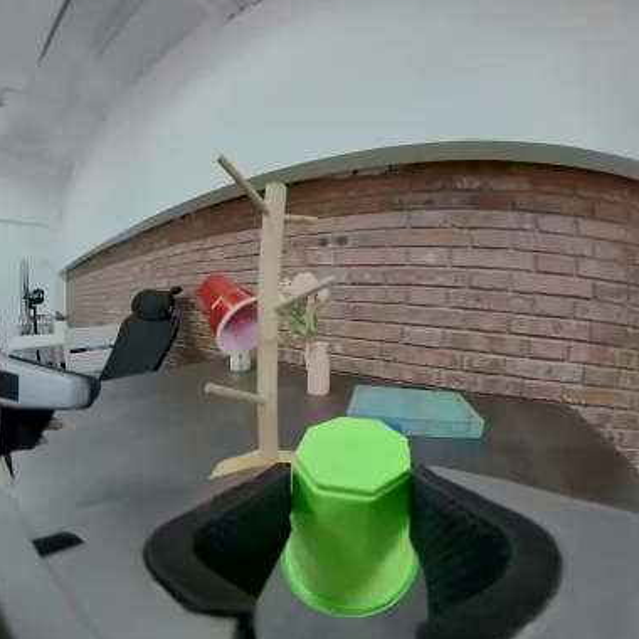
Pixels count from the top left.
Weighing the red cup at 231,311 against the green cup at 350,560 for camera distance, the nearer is the green cup.
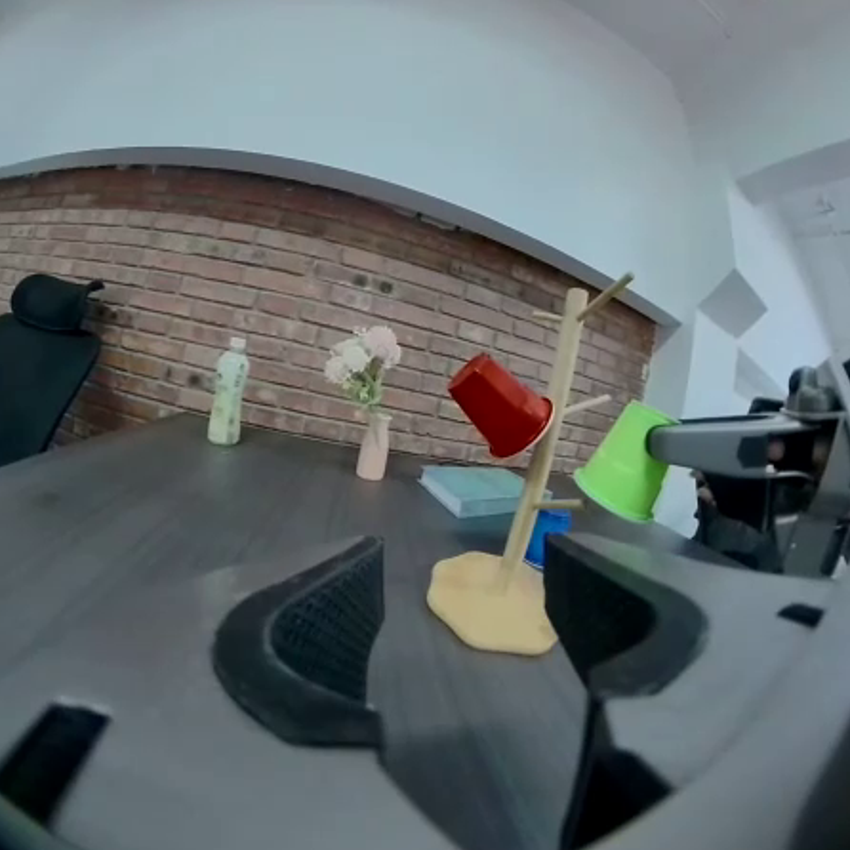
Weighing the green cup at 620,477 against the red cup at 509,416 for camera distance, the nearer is the green cup.
